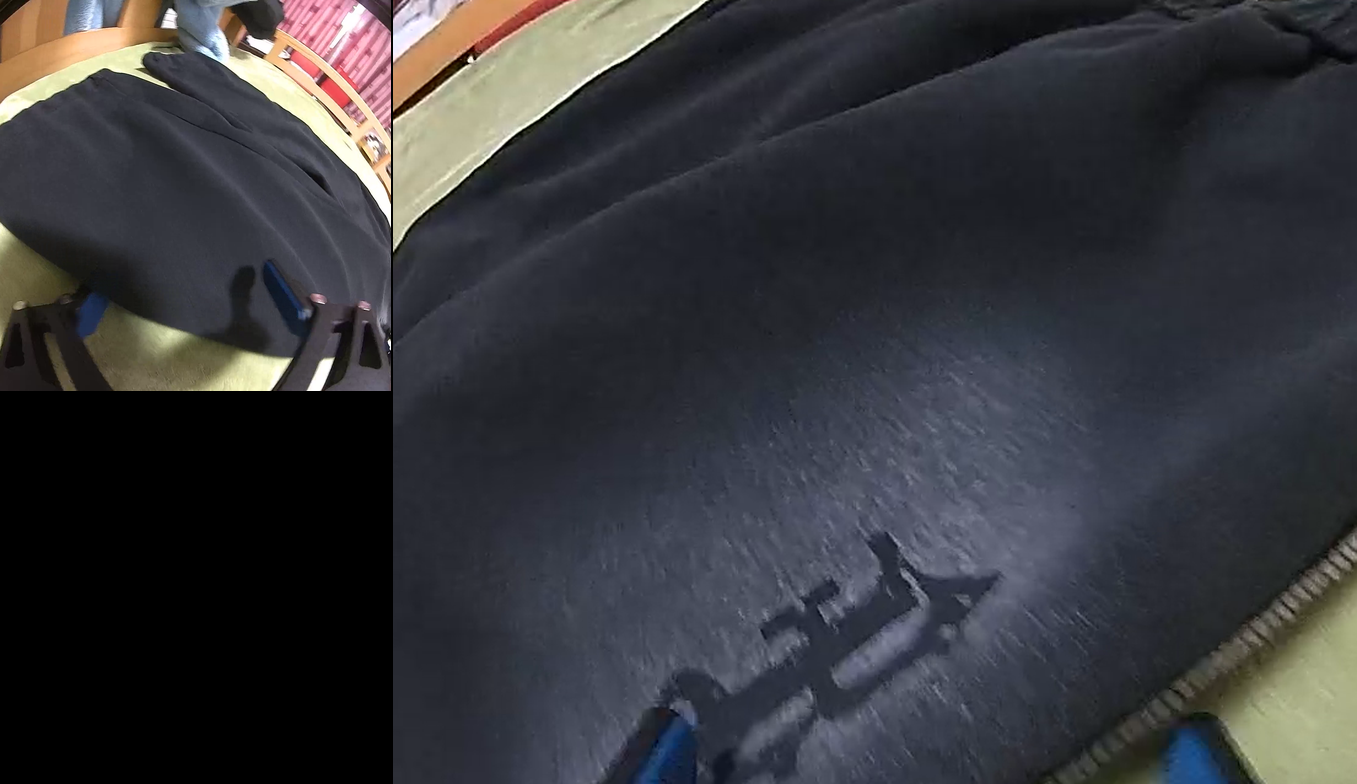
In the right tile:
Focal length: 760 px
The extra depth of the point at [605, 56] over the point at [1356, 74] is 0.386 m.
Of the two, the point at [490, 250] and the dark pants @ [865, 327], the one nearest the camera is the dark pants @ [865, 327].
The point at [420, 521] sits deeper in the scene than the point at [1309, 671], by 0.084 m.
